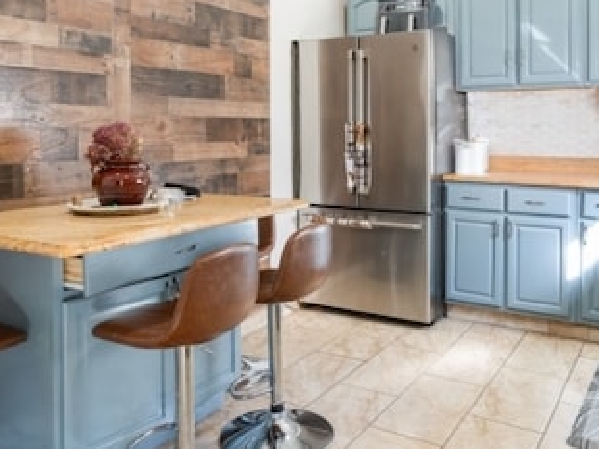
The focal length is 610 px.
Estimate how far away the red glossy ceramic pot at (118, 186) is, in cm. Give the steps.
Opposite edges: (92, 182), (151, 182)
Real size: about 21.5 cm
Size in the image = 151 - 92 = 59 px
Distance = focal length * real size / size in the image = 610 * 21.5 / 59 = 222.3 cm
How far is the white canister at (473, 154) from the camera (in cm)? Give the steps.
Opposite edges: (471, 137), (471, 176)
Real size: about 24.9 cm
Size in the image = 176 - 137 = 39 px
Distance = focal length * real size / size in the image = 610 * 24.9 / 39 = 389.5 cm
